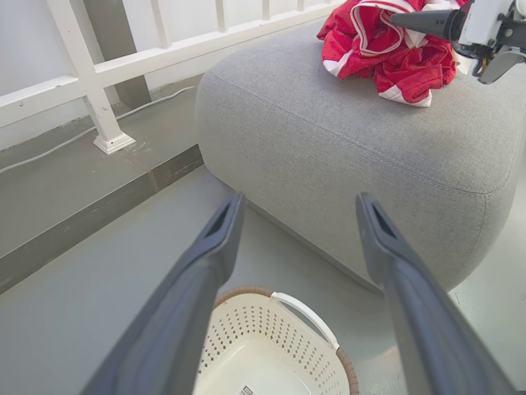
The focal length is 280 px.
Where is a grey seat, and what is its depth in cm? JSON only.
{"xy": [358, 150], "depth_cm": 36.7}
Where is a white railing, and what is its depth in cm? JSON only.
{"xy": [97, 75], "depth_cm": 57.4}
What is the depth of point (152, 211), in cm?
64.8
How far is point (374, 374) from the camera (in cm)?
46.1
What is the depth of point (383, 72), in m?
0.396
